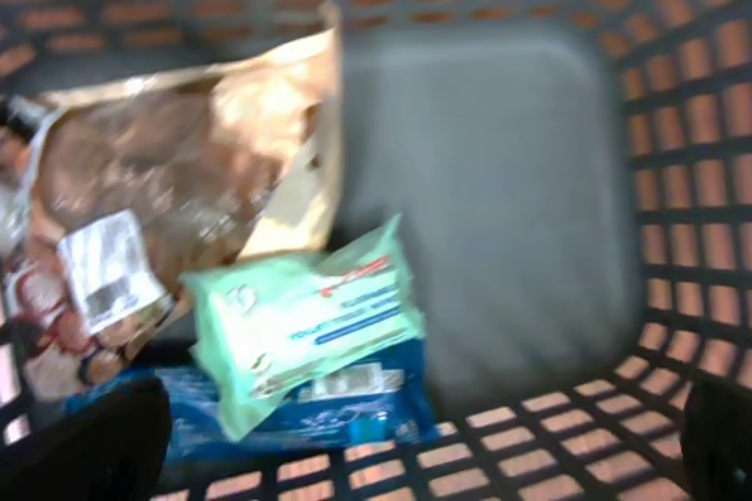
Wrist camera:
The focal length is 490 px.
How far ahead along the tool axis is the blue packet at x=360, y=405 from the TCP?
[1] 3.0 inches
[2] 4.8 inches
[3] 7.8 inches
[2] 4.8 inches
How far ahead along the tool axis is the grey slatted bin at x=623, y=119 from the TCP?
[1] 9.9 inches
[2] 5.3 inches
[1] 9.9 inches
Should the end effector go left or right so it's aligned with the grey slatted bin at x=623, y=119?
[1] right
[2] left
[1] right
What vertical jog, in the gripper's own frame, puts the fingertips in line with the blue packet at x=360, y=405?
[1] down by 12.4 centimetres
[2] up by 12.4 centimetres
[1] down by 12.4 centimetres
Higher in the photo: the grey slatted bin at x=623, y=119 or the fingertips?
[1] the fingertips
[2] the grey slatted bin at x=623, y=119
[2] the grey slatted bin at x=623, y=119
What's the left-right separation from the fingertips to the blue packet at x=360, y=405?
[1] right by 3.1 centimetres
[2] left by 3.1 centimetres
[2] left by 3.1 centimetres
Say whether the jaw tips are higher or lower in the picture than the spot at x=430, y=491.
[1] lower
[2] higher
[2] higher
